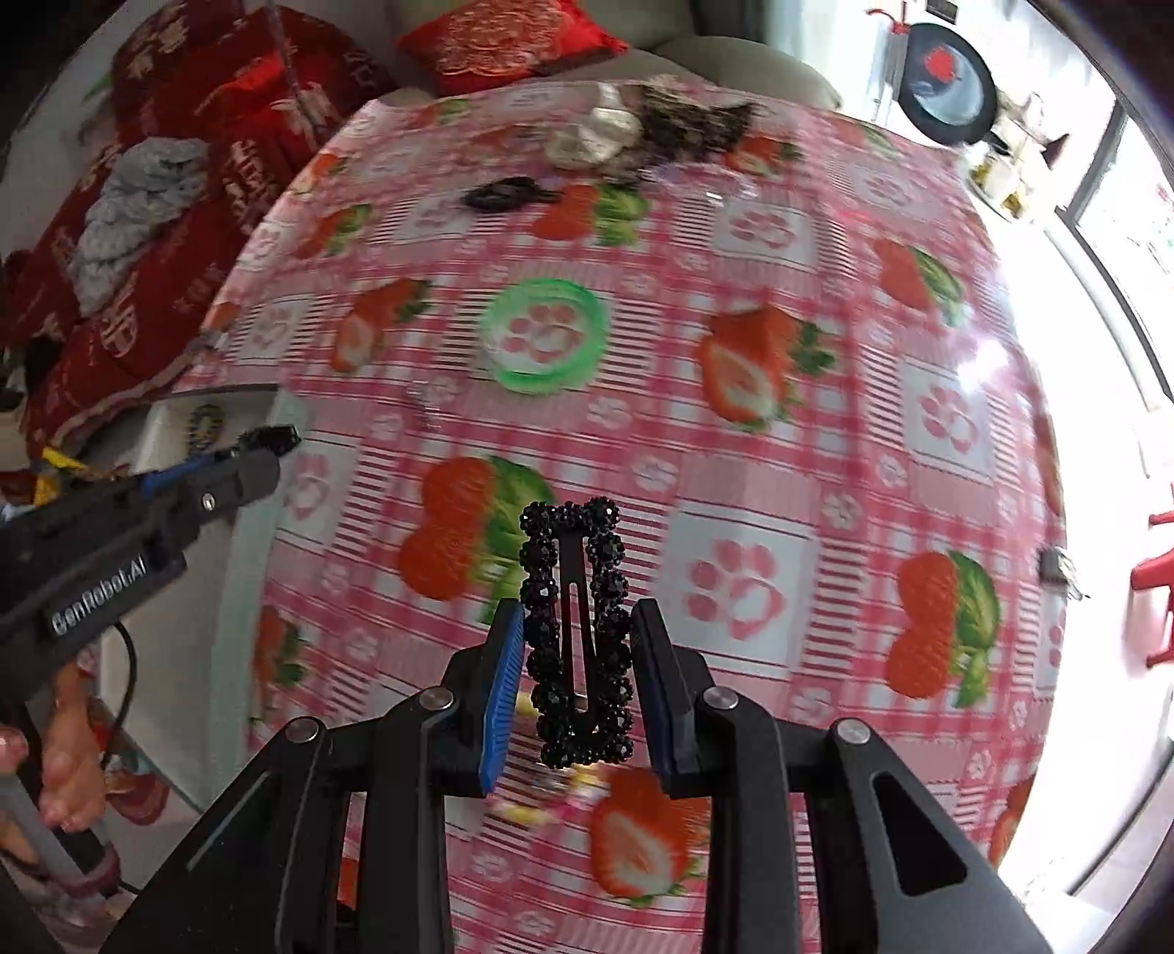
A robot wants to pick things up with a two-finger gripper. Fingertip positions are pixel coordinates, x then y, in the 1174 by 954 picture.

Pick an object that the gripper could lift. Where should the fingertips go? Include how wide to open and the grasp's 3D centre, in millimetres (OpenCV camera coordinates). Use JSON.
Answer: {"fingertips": [[480, 310], [621, 321]], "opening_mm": 89, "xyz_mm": [-16, -111, 252]}

